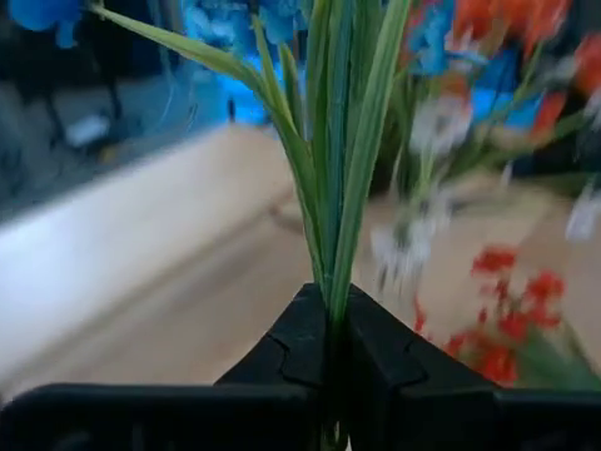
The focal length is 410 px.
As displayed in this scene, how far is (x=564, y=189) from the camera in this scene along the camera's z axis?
64.7 centimetres

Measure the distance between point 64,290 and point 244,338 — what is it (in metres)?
0.201

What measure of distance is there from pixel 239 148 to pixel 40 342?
31.7 cm

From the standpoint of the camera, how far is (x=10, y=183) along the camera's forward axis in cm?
268.4

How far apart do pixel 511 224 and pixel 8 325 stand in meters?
0.601

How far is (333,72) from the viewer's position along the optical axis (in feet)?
0.296

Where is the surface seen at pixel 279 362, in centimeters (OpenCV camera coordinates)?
(-0.3, 2.1, 6.3)

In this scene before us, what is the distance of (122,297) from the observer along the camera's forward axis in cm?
30.1

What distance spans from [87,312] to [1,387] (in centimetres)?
6.9

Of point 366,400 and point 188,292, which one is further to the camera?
point 188,292

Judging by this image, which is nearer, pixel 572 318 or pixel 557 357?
pixel 557 357

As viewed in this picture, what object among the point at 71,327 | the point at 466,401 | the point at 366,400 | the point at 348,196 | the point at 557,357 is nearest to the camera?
the point at 466,401

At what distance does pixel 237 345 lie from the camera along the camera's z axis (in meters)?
0.444

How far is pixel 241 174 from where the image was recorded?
451 mm

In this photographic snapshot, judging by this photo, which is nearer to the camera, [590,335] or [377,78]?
[377,78]

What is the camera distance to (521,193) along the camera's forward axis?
650mm

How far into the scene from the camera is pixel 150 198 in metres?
0.425

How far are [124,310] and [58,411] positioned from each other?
0.957 feet

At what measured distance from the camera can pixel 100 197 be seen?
17.25 inches

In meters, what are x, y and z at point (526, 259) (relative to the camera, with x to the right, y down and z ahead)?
(0.283, 0.043, 0.522)

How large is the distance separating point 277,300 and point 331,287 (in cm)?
41.1

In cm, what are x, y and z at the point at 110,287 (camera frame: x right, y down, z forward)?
(-15.1, 4.9, 31.1)

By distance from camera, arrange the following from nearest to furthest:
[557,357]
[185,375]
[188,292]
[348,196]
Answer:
[348,196], [557,357], [185,375], [188,292]
